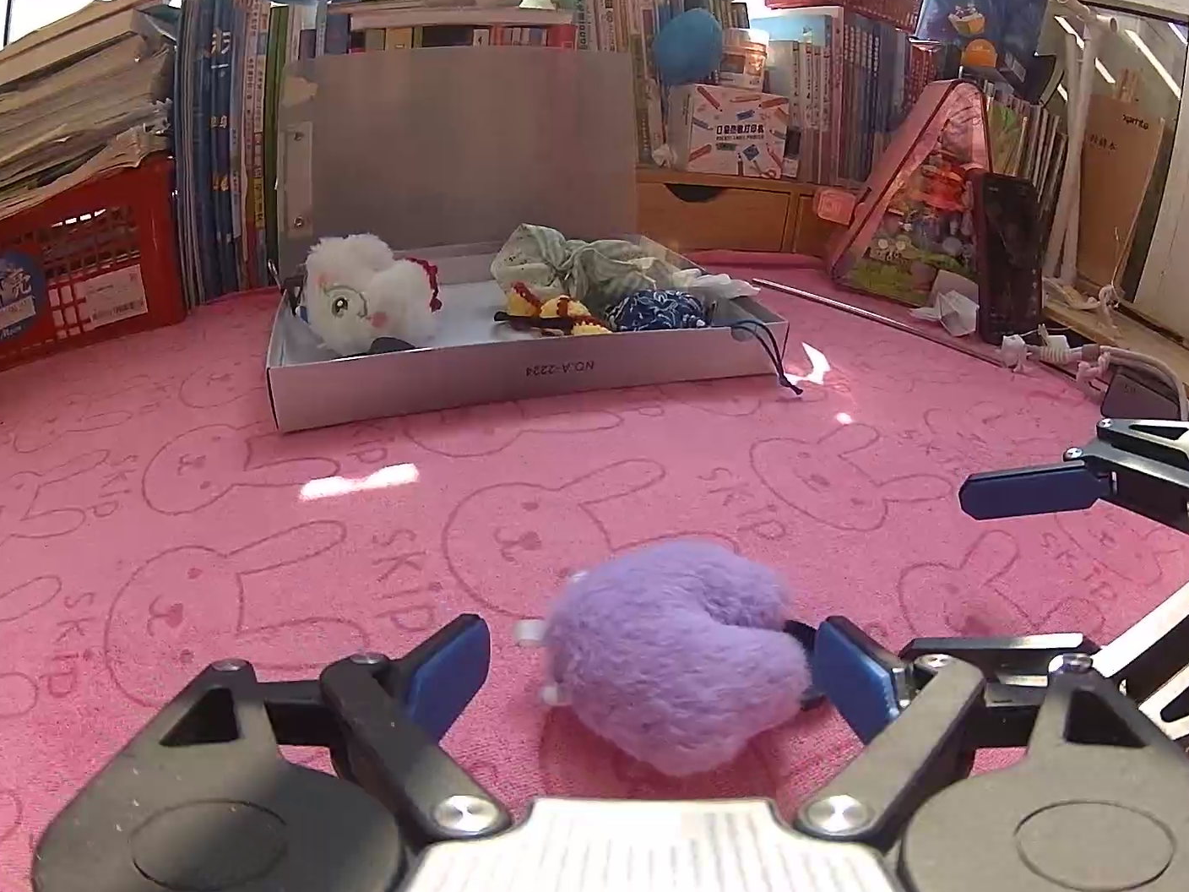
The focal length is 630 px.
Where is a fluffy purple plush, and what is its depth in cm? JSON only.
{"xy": [672, 649], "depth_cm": 14.2}
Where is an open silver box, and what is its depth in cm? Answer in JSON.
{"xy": [529, 369], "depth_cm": 31.3}
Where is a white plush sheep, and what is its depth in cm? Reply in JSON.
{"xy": [360, 301], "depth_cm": 32.7}
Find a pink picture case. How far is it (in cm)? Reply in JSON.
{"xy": [917, 200], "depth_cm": 54.1}
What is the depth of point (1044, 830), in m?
0.049
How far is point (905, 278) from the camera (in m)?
0.571
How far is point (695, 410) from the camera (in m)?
0.332
